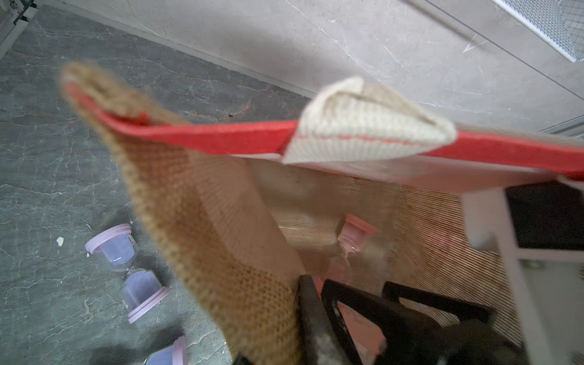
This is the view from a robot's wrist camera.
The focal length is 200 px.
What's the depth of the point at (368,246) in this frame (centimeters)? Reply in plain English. The point at (368,246) has a depth from the camera of 29.5 cm.
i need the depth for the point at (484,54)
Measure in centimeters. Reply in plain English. From the lens, the point at (484,54) is about 37.5 cm away.
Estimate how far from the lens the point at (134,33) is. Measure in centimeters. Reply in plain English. From the viewpoint of this photo, the point at (134,33) is 36.1 cm away.
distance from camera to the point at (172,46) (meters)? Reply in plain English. From the viewpoint of this photo, the point at (172,46) is 0.379 m away.
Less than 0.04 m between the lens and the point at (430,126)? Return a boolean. false
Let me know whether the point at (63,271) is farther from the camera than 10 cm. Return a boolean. true
